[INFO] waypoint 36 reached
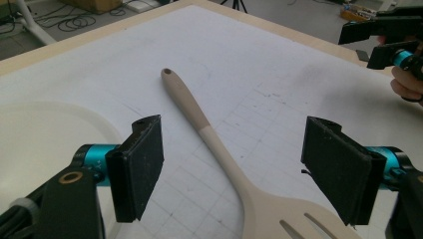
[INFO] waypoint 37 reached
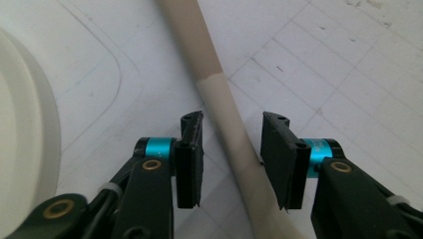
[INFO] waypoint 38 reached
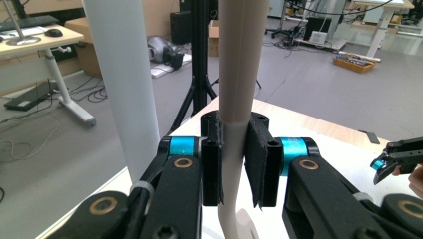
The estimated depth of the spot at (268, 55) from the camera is 116.6 inches.
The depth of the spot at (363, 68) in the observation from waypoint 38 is 99.3 inches.
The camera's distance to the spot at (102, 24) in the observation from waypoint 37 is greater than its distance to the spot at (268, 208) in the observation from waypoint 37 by 1.6 inches.
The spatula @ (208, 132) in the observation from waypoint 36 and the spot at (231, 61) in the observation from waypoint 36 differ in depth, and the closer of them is the spatula @ (208, 132) in the observation from waypoint 36.
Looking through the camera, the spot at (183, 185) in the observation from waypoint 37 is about 2.9 inches away.
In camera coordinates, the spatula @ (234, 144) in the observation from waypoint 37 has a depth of 4.3 inches.
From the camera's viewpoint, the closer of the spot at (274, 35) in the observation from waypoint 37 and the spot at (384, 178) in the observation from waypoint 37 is the spot at (384, 178) in the observation from waypoint 37.
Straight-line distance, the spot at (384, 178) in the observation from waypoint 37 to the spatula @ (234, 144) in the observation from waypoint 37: 3.1 inches.
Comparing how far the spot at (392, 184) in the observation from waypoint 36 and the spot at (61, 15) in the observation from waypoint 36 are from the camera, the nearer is the spot at (392, 184) in the observation from waypoint 36.
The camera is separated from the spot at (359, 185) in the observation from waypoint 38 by 17.0 inches.
